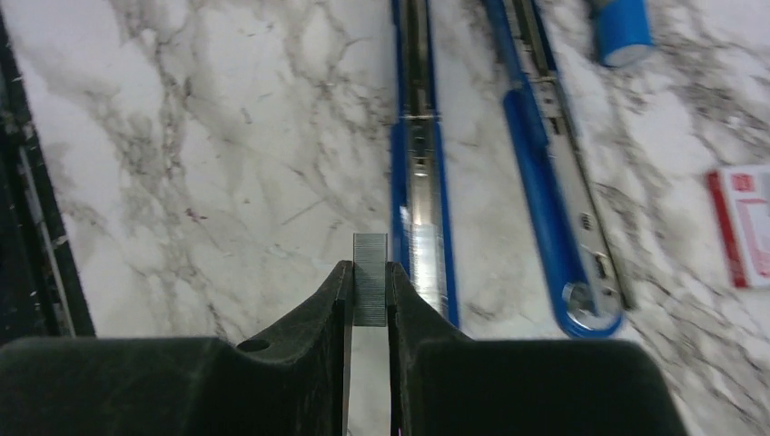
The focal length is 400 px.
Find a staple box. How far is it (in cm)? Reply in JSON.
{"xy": [745, 228], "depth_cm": 21.4}
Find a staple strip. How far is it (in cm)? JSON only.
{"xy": [370, 259], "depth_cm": 15.3}
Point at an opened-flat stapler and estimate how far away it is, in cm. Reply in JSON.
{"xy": [422, 183], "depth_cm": 21.0}
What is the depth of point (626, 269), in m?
0.221
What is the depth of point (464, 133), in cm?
24.5
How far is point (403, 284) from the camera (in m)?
0.115
